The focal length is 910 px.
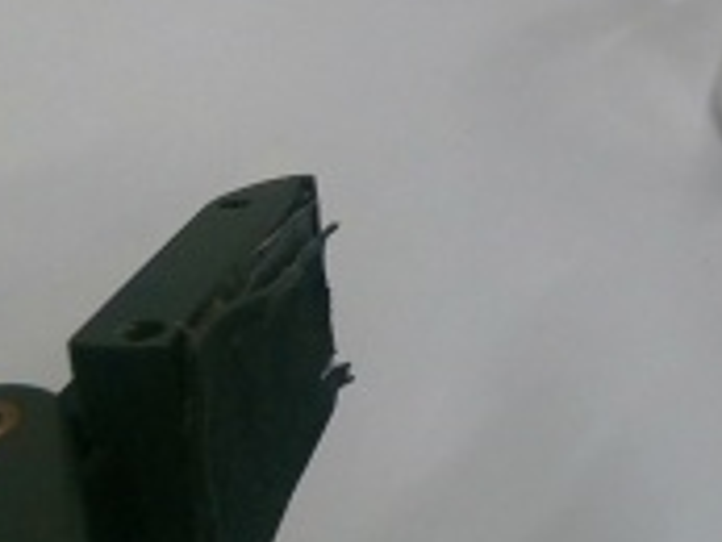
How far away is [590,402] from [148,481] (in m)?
0.13

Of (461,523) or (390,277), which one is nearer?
(461,523)

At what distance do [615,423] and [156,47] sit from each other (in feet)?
0.56

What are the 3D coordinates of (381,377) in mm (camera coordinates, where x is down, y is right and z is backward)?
(23, 5, -199)

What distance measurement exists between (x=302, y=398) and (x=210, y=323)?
2.0cm

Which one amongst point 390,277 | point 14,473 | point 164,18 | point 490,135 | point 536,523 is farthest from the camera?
point 164,18

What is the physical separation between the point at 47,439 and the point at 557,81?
0.719 ft

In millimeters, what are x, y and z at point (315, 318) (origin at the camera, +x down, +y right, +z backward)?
(5, -4, -98)

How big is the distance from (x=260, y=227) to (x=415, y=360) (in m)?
0.11

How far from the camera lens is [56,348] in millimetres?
206

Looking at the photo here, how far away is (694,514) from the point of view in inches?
6.88

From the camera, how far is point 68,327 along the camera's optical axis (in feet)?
0.69

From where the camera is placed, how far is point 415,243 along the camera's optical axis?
0.22 m

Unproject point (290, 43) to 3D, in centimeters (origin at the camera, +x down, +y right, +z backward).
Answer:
(-6.7, -2.0, -27.6)

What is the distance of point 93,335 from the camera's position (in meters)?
0.08

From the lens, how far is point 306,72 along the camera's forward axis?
268 millimetres

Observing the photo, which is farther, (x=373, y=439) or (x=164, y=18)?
(x=164, y=18)

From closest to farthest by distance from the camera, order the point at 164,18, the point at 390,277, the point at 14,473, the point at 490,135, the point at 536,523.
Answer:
the point at 14,473 < the point at 536,523 < the point at 390,277 < the point at 490,135 < the point at 164,18

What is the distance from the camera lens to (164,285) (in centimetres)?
8.5

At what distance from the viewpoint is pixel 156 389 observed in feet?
0.25

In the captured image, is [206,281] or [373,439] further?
[373,439]

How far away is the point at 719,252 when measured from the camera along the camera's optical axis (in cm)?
22.2
